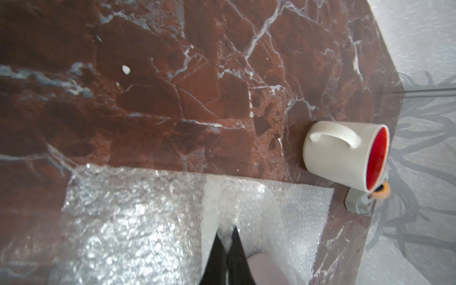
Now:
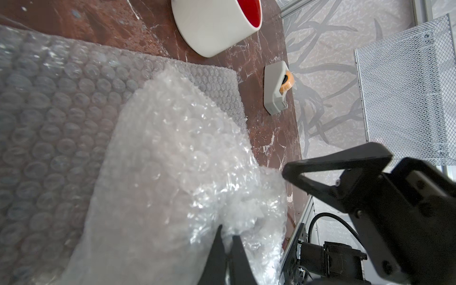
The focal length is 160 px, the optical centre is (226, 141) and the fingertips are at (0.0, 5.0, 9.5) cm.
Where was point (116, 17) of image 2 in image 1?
[271, 159]
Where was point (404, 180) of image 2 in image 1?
out of view
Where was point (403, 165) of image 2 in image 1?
out of view
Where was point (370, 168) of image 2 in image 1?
out of view
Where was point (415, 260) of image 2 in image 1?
out of view
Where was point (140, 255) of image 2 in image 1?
out of view
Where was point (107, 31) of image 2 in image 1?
[264, 170]
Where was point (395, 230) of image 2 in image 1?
out of view
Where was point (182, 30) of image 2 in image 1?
[306, 159]
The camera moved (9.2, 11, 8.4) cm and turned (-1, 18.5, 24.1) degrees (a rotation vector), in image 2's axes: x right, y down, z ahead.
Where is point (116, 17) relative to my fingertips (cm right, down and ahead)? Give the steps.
Same point in image 1: (271, 159)
Lens distortion: small
With the camera's turn undone = (271, 159) rotated by (1, -18.5, -24.1) degrees = (222, 147)
Parallax in y = 147 - 17 = 130 px
Pixels from centre = 147 - 141 = 6 px
Depth = (focal length * move down - pixels from centre * move ahead) / parallax = (160 * 11 - 6 * 8.4) / 130 = (1760 - 50.4) / 130 = 1709.6 / 130 = 13.2 cm
Right of the camera ~ -9.1 cm
Down from the camera ~ -9.6 cm
From the fingertips = (right, down, depth) - fingertips = (-9.1, -9.6, 13.2) - (0.0, 5.0, 9.5) = (-9.1, -14.6, 3.7) cm
Is that point where the fingertips would close? no
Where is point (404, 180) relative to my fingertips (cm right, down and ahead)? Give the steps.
Same point in image 1: out of view, so can't triangulate
Depth ~ 12.4 cm
Right of the camera ~ 13.8 cm
Down from the camera ~ 2.8 cm
From the fingertips = (right, down, depth) - fingertips = (13.8, 2.8, 12.4) - (0.0, 5.0, 9.5) = (13.8, -2.2, 2.9) cm
Is that point where the fingertips would close? no
